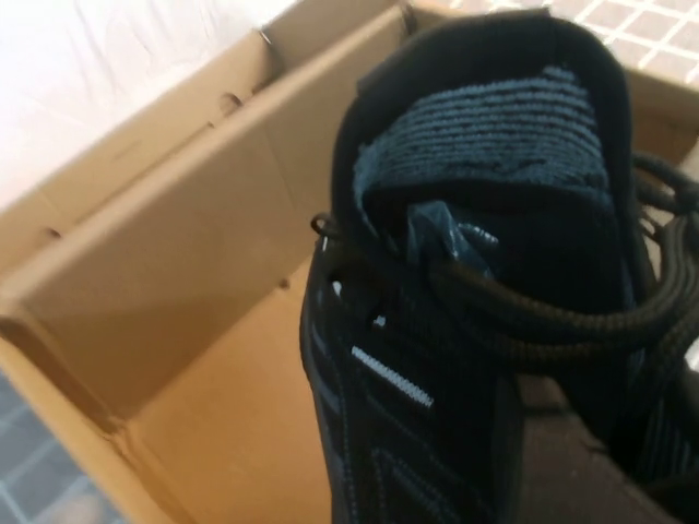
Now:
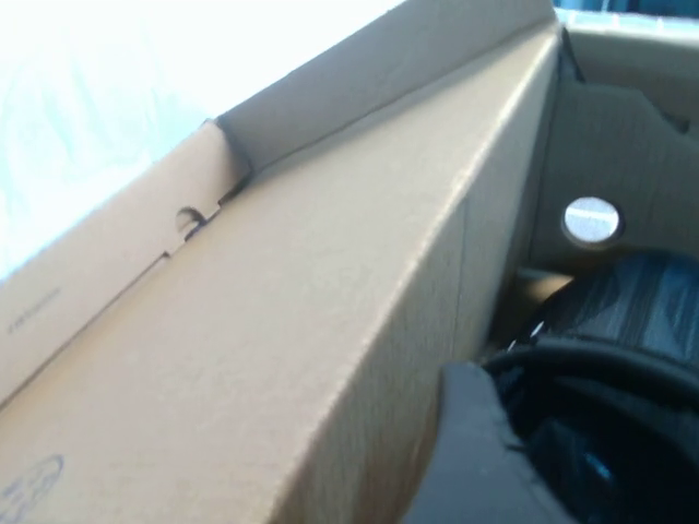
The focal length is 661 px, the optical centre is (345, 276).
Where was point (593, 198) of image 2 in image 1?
hidden
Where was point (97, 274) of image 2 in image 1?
[165, 132]
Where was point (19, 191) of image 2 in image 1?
[121, 80]
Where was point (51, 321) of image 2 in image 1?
[137, 157]
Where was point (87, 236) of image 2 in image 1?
[161, 108]
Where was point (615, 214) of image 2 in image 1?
hidden
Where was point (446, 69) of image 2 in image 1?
[364, 14]
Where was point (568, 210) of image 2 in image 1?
hidden
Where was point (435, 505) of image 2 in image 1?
on the gripper
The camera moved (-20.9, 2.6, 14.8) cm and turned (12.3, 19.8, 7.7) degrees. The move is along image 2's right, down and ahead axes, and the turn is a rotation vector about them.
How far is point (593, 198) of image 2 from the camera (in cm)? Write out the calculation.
Match in image 1: hidden, so can't triangulate
Depth by eye: about 31.1 cm
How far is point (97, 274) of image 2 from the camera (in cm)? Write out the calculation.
Match in image 1: (165, 132)
Lens distortion: small
Without the rotation = (165, 132) rotated by (-12.3, -19.8, -7.7) degrees = (-123, 311)
Disparity in x = -123 - 97 = -220 px
Pixels from centre = -123 - 345 = -468 px
Depth = (focal length * move right - pixels from centre * move ahead) / disparity = (661 * (-20.9) - (-468) * 14.8) / (-220) = (-13814.9 - (-6926.4)) / (-220) = -6888.5 / (-220) = 31.3 cm
